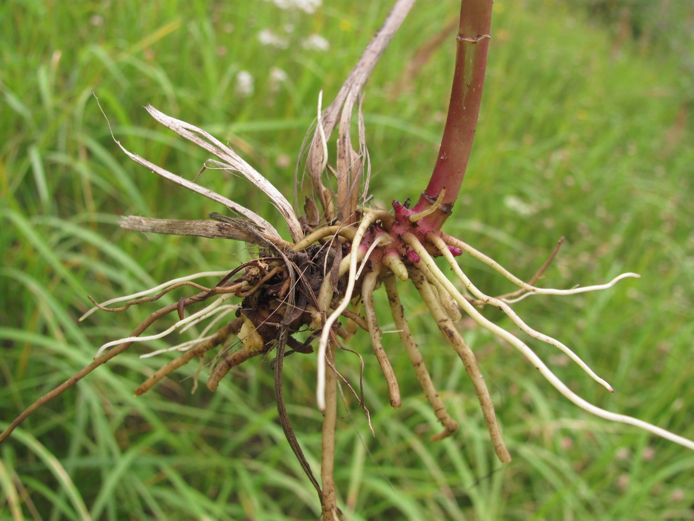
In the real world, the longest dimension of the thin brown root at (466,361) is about 4.7 cm.
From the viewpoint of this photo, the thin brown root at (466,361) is 17.5 cm away.
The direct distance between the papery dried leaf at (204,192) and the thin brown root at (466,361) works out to 6.9 cm.
